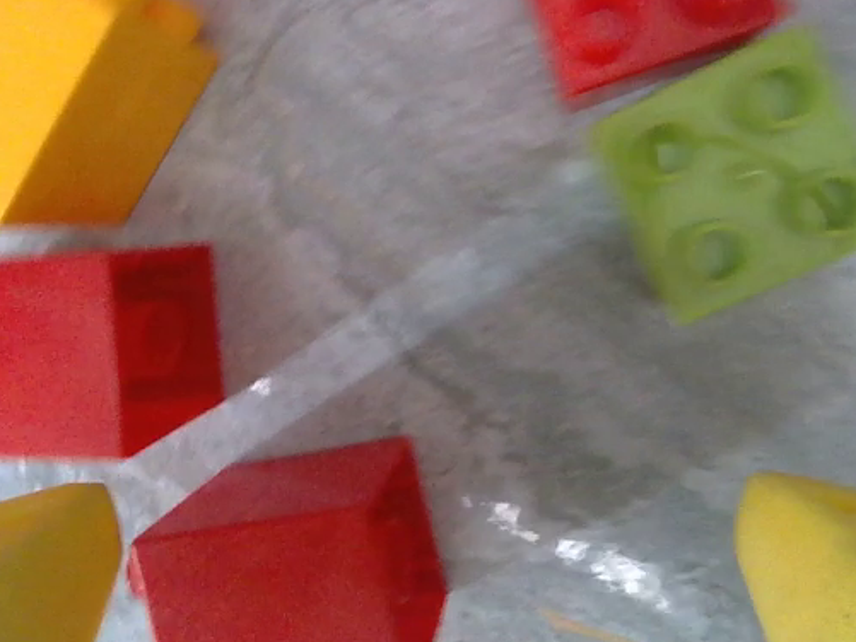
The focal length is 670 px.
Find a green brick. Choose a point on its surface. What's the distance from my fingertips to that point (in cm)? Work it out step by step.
Where the fingertips would meet: pixel (428, 511), depth ~ 9.3 cm
Green brick: pixel (744, 173), depth ~ 9.0 cm
Forward = object depth - fingertip depth = 9.0 - 9.3 = -0.3 cm
Right of the fingertips ~ 4.3 cm
Down from the fingertips ~ -4.7 cm
Distance = sqrt(forward**2 + right**2 + down**2) = sqrt((-0.3)**2 + 4.3**2 + (-4.7)**2) = 6.4 cm
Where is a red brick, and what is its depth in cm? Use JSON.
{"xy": [282, 557], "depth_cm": 9.5}
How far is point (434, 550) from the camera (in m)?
0.12
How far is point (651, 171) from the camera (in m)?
0.09
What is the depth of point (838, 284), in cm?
10.8
